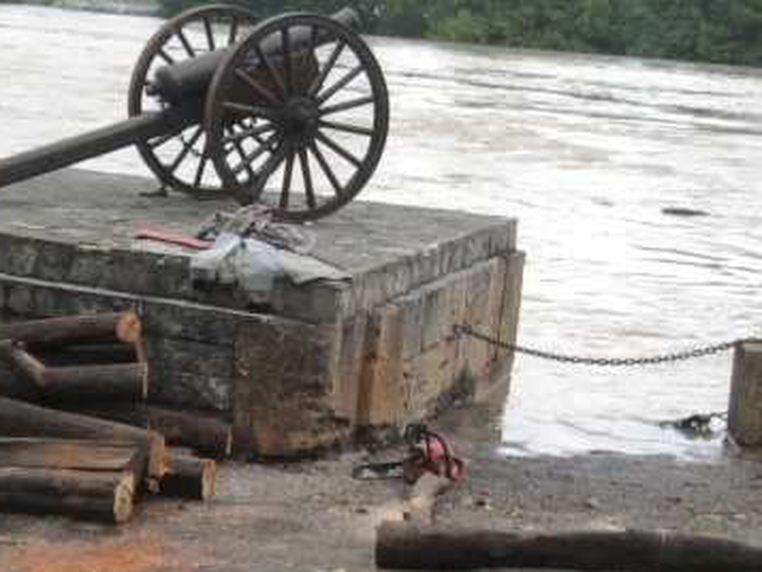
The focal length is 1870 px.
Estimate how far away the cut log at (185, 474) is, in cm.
855.5
